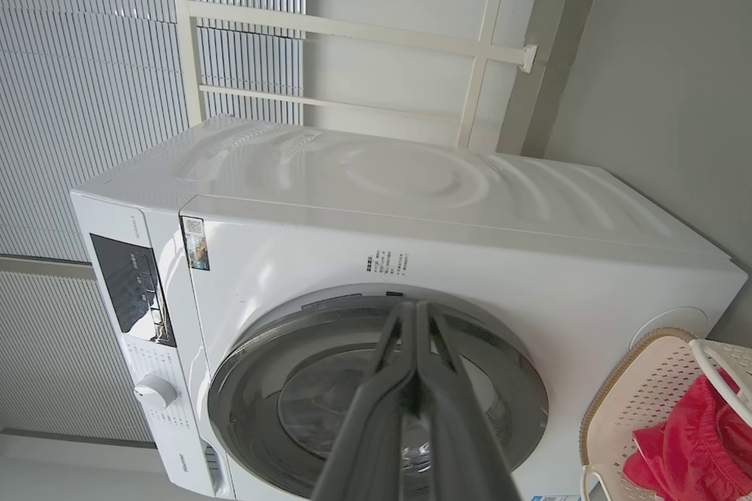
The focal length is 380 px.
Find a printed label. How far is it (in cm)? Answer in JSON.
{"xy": [194, 238], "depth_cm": 44.1}
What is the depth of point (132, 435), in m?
2.228
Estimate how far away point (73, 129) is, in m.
1.388
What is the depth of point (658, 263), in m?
0.474
